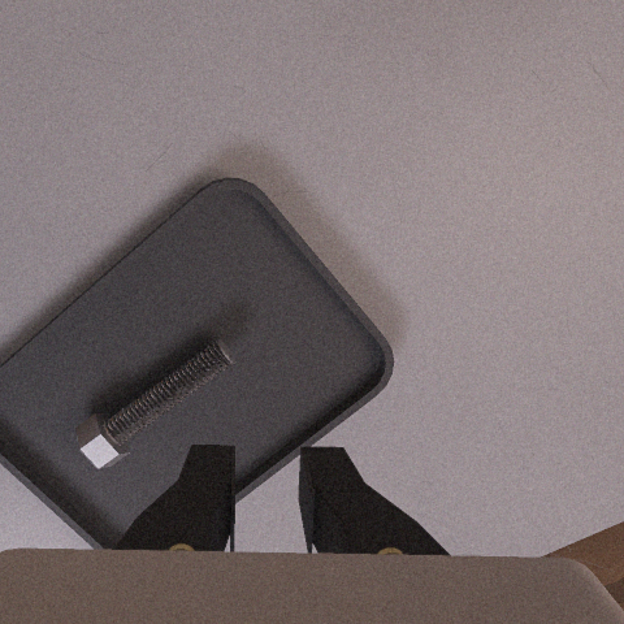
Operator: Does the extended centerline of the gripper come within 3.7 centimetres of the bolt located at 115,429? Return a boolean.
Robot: False
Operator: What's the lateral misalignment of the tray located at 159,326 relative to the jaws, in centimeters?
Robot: Left by 3.7 centimetres.
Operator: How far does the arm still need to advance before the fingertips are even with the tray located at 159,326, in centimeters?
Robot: 10.2 centimetres.
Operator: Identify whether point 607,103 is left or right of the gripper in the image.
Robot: Right.
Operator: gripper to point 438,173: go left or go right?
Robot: Right.
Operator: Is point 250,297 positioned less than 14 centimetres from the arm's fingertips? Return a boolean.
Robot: True
